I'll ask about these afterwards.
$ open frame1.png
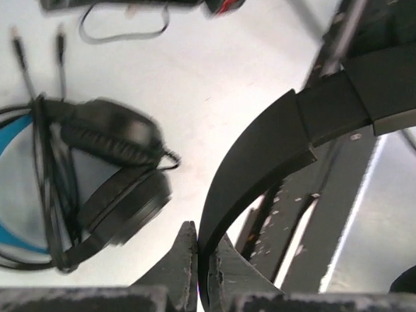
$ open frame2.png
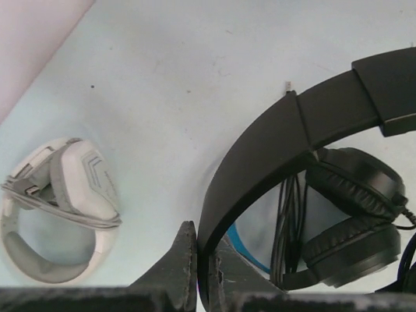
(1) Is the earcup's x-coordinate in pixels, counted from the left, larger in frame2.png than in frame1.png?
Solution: yes
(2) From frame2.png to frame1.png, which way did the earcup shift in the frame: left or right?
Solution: left
